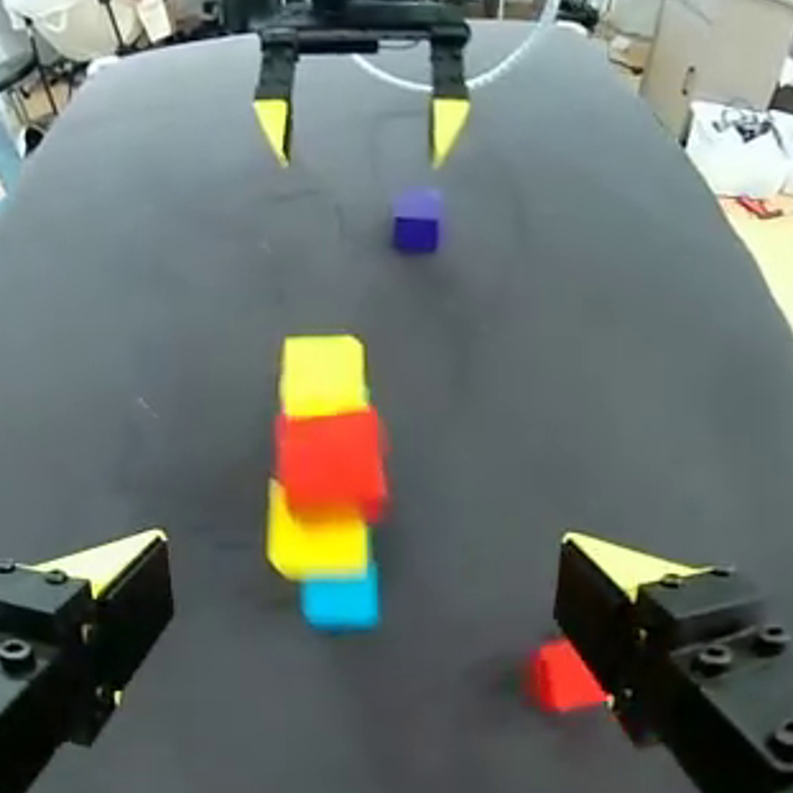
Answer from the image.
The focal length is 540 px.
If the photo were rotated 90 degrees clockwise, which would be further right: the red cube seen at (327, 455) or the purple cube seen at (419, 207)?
the purple cube
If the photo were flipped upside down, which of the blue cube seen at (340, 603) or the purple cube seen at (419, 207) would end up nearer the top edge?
the blue cube
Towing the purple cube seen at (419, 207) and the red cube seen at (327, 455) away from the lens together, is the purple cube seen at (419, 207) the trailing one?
no
